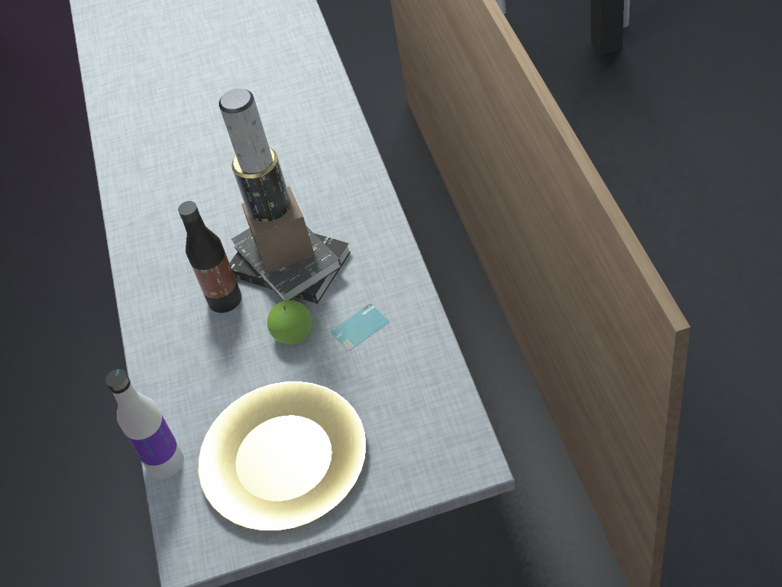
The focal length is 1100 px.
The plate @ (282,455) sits 5.5 ft from the camera.
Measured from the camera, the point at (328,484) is 5.4 ft away.
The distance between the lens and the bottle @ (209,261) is 5.8 ft.
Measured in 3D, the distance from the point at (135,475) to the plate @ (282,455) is 3.2 ft.
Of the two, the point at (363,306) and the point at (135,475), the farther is the point at (135,475).
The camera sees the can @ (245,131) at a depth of 5.4 ft.
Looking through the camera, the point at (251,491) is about 5.4 ft away.
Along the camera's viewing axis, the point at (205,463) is 5.5 ft out.
